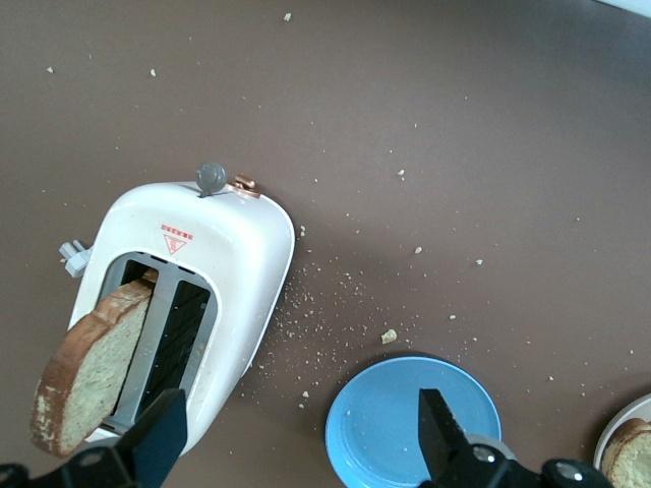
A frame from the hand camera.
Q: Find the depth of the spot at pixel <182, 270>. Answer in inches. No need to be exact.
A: 11 inches
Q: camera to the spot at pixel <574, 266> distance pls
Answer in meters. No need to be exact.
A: 0.43 meters
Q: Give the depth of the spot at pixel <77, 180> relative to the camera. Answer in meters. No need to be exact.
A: 0.44 meters
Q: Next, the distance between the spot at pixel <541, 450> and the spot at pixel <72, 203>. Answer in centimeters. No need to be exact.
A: 62 centimeters
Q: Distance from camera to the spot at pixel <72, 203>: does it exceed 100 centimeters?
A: Nope
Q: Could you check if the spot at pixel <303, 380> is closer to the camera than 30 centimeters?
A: Nope
